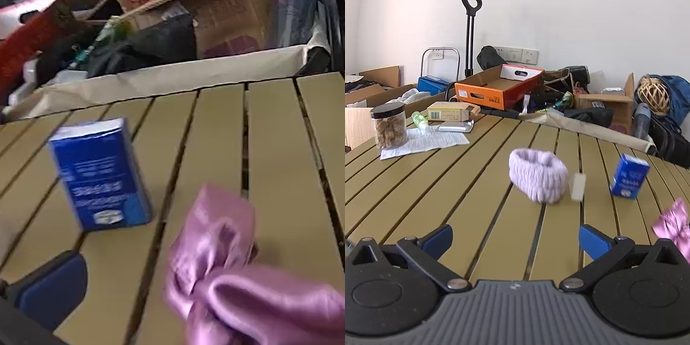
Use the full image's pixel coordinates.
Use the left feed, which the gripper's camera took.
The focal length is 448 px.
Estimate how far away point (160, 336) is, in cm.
21.7
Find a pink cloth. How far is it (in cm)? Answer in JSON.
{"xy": [263, 308], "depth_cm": 16.8}
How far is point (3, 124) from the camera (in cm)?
59.6
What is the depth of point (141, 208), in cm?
30.6
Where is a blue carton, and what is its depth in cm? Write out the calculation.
Pixel: (102, 176)
Opposite edges: (84, 123), (115, 228)
Size in pixels = sqrt((115 - 84)^2 + (228 - 123)^2) = 109 px
Actual size: about 7.7 cm
Depth = focal length * actual size / size in pixels = 448 * 7.7 / 109 = 31.6 cm
